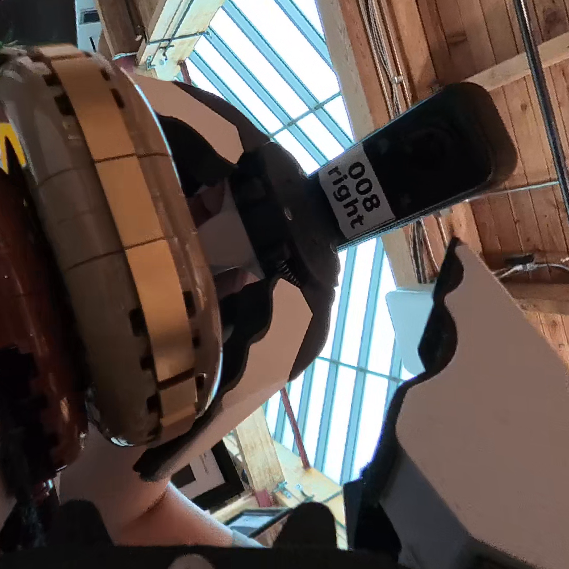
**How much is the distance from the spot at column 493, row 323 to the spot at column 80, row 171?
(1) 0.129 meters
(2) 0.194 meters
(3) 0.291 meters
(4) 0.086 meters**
(4)

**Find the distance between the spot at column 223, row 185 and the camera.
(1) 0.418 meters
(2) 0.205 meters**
(2)

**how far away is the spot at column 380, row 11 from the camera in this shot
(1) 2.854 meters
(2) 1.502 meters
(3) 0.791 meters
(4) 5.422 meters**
(1)

